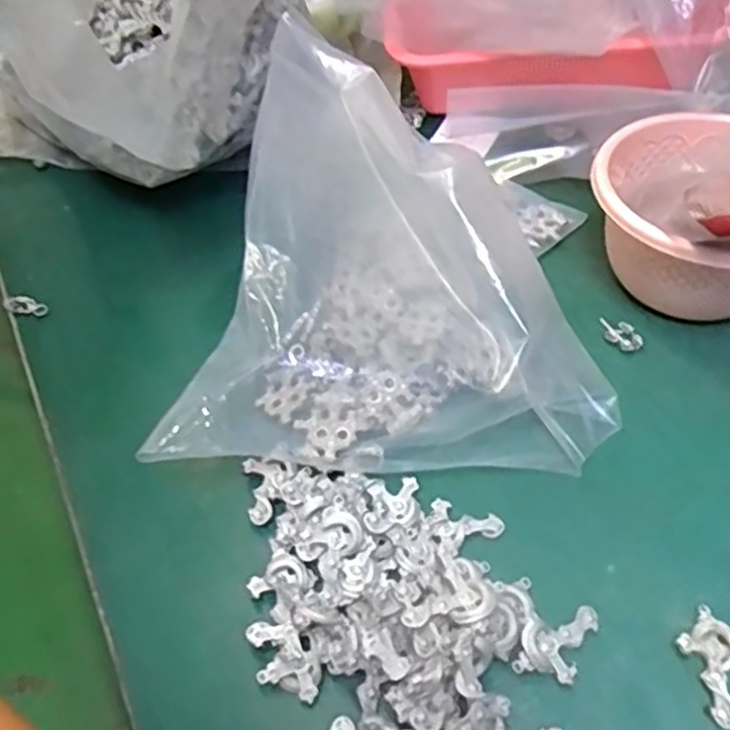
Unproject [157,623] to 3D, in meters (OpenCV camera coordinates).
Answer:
(-0.110, 0.136, 0.405)

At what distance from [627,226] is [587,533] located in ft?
0.601

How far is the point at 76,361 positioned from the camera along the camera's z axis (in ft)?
1.723

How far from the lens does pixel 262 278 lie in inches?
15.92

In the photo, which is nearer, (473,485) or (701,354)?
(473,485)

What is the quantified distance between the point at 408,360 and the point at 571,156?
25.0cm

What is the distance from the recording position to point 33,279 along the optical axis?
1.918 feet

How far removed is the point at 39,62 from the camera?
44.4 cm

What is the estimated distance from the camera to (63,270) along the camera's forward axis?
1.946 feet

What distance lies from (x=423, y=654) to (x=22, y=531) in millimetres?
1147

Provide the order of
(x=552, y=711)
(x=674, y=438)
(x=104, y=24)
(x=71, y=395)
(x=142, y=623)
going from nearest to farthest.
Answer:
(x=552, y=711) → (x=142, y=623) → (x=674, y=438) → (x=71, y=395) → (x=104, y=24)

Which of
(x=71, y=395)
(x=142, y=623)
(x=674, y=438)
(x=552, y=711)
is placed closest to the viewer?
(x=552, y=711)

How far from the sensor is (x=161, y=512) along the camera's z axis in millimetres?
439

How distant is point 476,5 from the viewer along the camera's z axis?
57.7 cm

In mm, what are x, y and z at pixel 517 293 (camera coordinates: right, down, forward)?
(88, -41, 424)

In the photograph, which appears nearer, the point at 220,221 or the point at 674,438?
the point at 674,438

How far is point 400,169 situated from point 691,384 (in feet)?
0.770

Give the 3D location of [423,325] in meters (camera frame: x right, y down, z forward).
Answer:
(0.037, -0.026, 0.473)

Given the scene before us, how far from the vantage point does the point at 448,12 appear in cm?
59.7

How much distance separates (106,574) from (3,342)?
1307 mm

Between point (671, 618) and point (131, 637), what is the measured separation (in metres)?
0.277

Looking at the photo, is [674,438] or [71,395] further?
[71,395]

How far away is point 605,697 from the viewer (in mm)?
362
